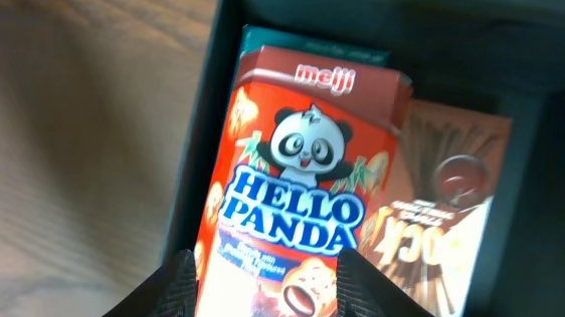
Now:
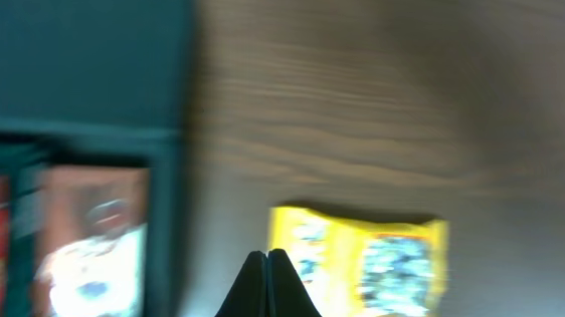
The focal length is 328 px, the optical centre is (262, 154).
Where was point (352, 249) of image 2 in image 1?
out of view
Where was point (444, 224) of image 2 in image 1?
out of view
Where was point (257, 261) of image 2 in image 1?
on the gripper
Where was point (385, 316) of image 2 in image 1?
out of view
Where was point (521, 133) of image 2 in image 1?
out of view
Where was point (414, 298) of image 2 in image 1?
out of view
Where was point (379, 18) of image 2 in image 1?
out of view
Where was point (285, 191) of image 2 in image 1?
out of view
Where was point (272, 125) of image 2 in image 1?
out of view
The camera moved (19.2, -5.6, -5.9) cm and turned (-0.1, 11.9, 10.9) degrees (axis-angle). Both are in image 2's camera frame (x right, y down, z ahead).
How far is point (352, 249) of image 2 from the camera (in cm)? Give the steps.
Match in image 1: out of view, so can't triangulate
Depth ≈ 28.9 cm
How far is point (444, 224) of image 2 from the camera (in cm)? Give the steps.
Match in image 1: out of view, so can't triangulate
Depth ≈ 32.6 cm
